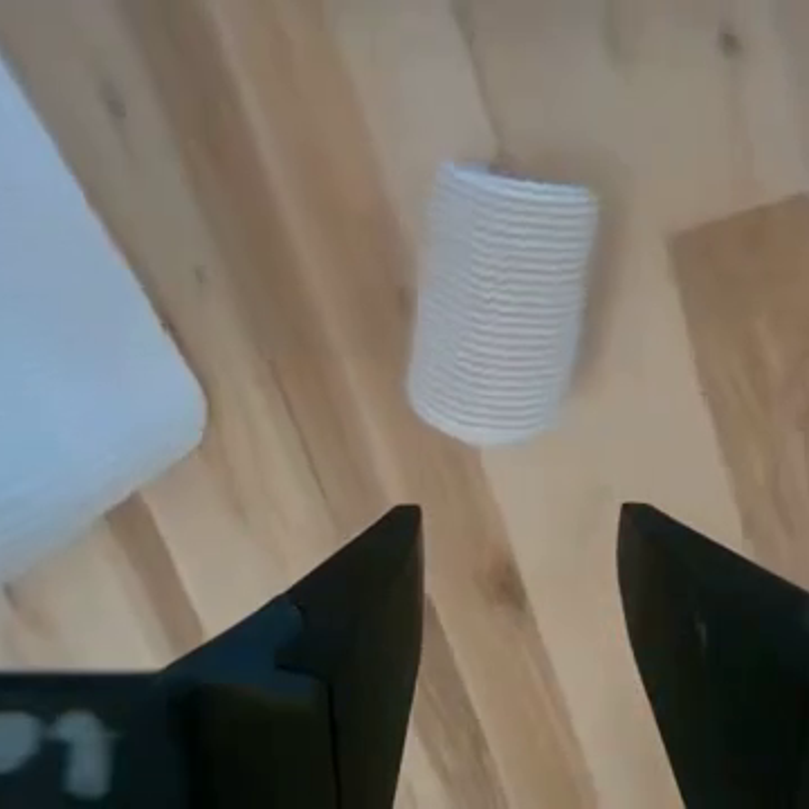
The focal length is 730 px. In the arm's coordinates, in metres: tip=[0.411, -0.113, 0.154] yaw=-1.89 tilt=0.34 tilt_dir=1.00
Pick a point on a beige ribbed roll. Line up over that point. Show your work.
Beige ribbed roll: at (502, 302)
Going straight down, the gripper lands at: (636, 352)
Gap right in the image ≈ -0.035 m
Gap up in the image ≈ 0.022 m
Image right, in the arm's axes = (cos(yaw), sin(yaw)) = (cos(-1.89), sin(-1.89)) = (-0.314, -0.949)
Image up, in the arm's axes = (-sin(yaw), cos(yaw)) = (0.949, -0.314)
Move = gap right × image right + gap up × image up = -0.035 × (-0.314, -0.949) + 0.022 × (0.949, -0.314) = (0.032, 0.026) m
New position = tip + move = (0.411, -0.113) + (0.032, 0.026) = (0.443, -0.087) m
Distance to move = √(0.032² + 0.026²) = 0.041 m
Lined up before the move (within 0.02 m)? 0.041 ≥ 0.02, so no
